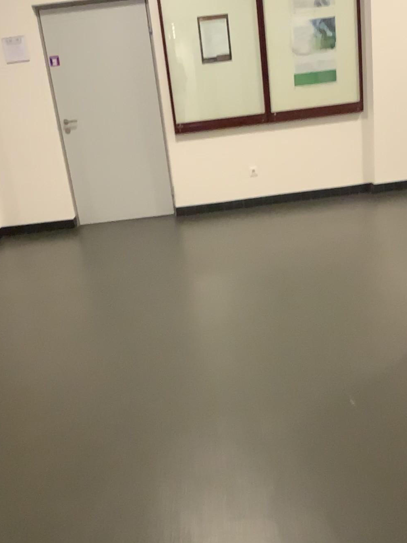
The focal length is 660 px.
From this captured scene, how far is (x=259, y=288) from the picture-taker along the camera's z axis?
165 inches

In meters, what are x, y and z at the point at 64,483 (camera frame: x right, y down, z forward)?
(-0.51, 0.77, 2.38)

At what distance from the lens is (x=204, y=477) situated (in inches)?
91.5

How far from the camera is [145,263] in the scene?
501 cm

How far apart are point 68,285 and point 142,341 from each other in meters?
1.32

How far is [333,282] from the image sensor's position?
13.6ft

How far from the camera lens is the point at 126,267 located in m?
4.99

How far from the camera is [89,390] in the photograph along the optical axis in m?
3.11

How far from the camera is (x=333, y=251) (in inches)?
189

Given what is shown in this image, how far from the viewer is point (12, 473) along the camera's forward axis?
249 cm

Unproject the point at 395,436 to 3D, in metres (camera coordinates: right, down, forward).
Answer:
(0.72, 0.62, 2.42)

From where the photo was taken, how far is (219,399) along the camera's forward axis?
2.87 meters

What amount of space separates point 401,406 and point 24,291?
297 centimetres

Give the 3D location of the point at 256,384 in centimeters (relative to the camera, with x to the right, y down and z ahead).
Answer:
(24, 51, 297)
